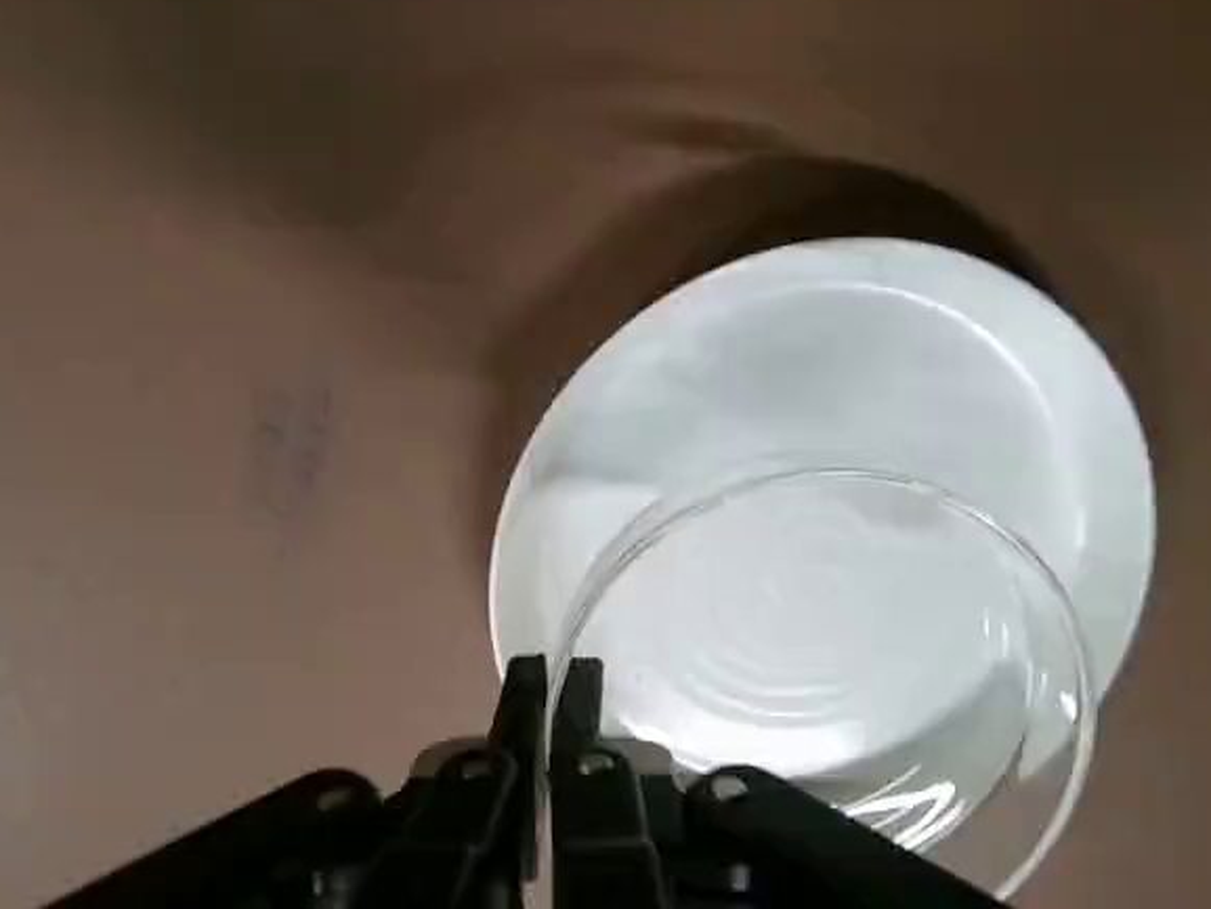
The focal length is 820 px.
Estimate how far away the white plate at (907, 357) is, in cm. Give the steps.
Physical size ≈ 16.9 cm
Edges: (526, 447), (1149, 471)
Size in the image = √((1149 - 526)² + (471 - 447)²) = 623 px
Depth = focal length × physical size / size in the image = 820 × 16.9 / 623 = 22.2 cm
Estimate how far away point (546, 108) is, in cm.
20.0
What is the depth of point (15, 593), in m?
0.212
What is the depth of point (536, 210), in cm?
20.6
